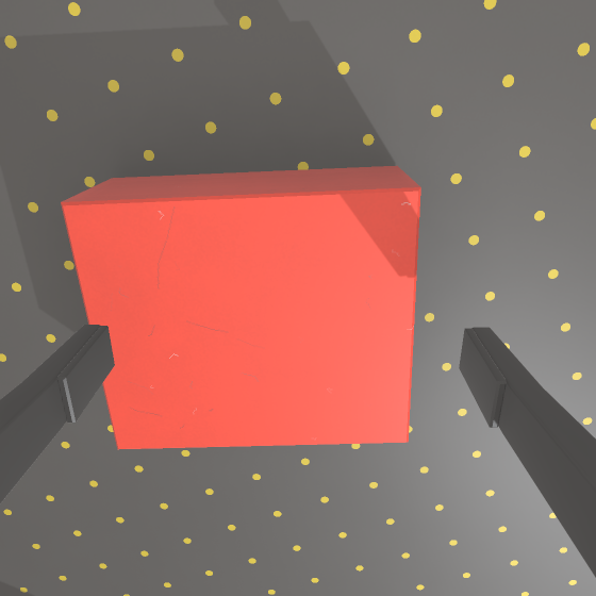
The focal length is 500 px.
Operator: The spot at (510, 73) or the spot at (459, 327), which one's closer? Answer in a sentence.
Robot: Weighing the spot at (459, 327) against the spot at (510, 73) for camera distance, the nearer is the spot at (510, 73).
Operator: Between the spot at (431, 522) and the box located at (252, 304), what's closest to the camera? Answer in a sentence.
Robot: Of the box located at (252, 304) and the spot at (431, 522), the one nearer the lens is the box located at (252, 304).
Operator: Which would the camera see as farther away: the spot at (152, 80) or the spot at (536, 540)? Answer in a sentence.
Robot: Of the spot at (152, 80) and the spot at (536, 540), the one sitting further away is the spot at (536, 540).
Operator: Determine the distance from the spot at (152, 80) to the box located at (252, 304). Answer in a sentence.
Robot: The estimated distance from the box located at (252, 304) to the spot at (152, 80) is 3.1in.
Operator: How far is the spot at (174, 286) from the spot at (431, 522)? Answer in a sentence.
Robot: A string stretched from the spot at (174, 286) to the spot at (431, 522) would measure 6.6in.
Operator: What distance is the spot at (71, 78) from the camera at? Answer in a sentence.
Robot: Looking through the camera, the spot at (71, 78) is about 6.3in away.
